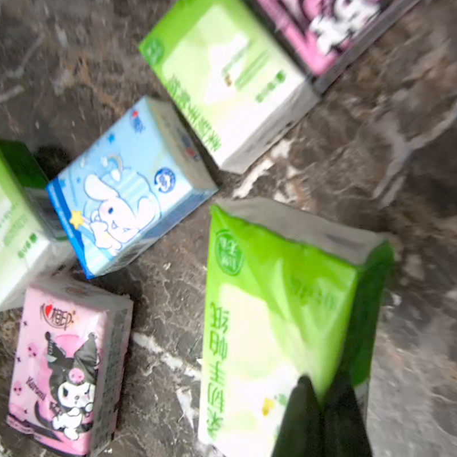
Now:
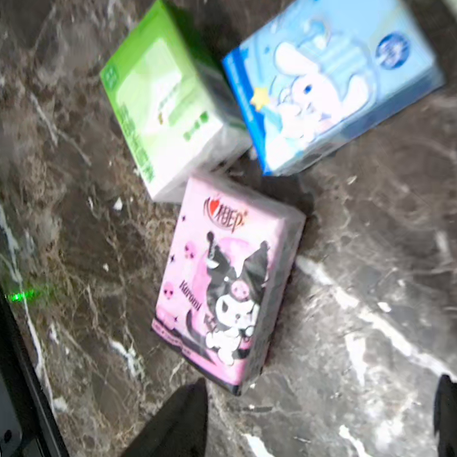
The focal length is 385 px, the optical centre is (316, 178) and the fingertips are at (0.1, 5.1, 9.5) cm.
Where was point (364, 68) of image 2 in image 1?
[148, 193]
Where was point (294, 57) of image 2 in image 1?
[99, 186]
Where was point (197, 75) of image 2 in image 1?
[25, 202]
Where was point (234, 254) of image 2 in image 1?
[68, 347]
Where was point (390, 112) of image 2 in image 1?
[183, 215]
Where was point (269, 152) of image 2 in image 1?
[88, 260]
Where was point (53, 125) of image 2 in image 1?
out of view
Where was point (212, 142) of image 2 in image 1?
[44, 256]
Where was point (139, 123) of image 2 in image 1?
out of view
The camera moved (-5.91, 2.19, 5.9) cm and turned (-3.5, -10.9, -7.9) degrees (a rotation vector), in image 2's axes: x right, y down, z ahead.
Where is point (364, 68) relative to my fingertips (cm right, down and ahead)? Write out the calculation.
In image 1: (148, 193)
Lens distortion: small
Without the rotation = (148, 193) rotated by (3.5, 10.9, 7.9) degrees = (230, 152)
Parallax in x = 230 - 364 = -134 px
Pixels from centre = 230 - 316 = -86 px
Depth = (focal length · move right - pixels from centre · move ahead) / parallax = (385 · (-5.91) - (-86) · 5.9) / (-134) = (-2275.35 - (-507.4)) / (-134) = -1767.95 / (-134) = 13.2 cm
Right of the camera ≈ 1.7 cm
Down from the camera ≈ -3.5 cm
Offset = (right, down, depth) - fingertips = (1.7, -3.5, 13.2) - (0.1, 5.1, 9.5) = (1.6, -8.6, 3.7) cm
Between the fingers? no
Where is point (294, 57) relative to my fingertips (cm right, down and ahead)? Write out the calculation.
In image 1: (99, 186)
Lens distortion: small
Without the rotation = (99, 186) rotated by (3.5, 10.9, 7.9) degrees = (189, 140)
Parallax in x = 189 - 294 = -105 px
Pixels from centre = 189 - 316 = -127 px
Depth = (focal length · move right - pixels from centre · move ahead) / parallax = (385 · (-5.91) - (-127) · 5.9) / (-105) = (-2275.35 - (-749.3)) / (-105) = -1526.05 / (-105) = 14.5 cm
Right of the camera ≈ -0.8 cm
Down from the camera ≈ -4.3 cm
Offset = (right, down, depth) - fingertips = (-0.8, -4.3, 14.5) - (0.1, 5.1, 9.5) = (-0.9, -9.4, 5.0) cm
Between the fingers? no
